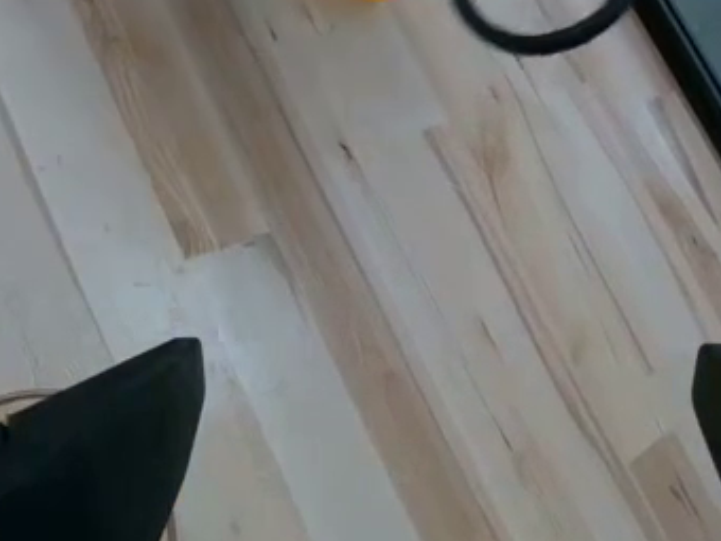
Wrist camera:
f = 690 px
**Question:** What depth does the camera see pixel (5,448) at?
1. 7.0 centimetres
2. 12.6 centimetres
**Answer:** 1

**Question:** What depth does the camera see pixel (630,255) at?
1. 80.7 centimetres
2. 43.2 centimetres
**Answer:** 2

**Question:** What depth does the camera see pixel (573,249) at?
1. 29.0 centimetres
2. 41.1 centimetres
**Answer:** 2

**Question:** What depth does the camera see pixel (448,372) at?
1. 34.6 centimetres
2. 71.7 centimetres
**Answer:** 1

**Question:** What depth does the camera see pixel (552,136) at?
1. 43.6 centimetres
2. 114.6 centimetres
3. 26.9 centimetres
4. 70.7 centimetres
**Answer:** 1

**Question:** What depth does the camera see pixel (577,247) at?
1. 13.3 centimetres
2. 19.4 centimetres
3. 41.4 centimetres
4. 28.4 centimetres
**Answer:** 3

